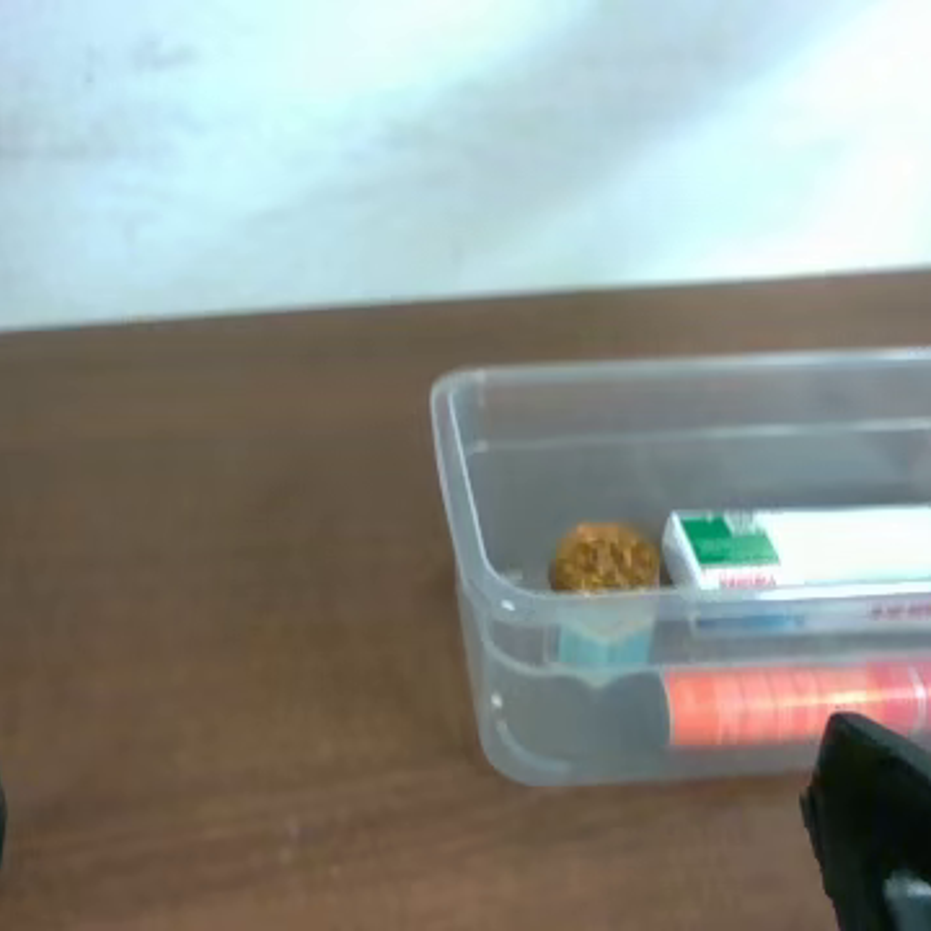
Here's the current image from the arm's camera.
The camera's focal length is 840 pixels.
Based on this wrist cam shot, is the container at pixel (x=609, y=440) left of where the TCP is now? No
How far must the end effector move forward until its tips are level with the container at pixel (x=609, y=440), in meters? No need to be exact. 0.25
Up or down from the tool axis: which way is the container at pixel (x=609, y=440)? down
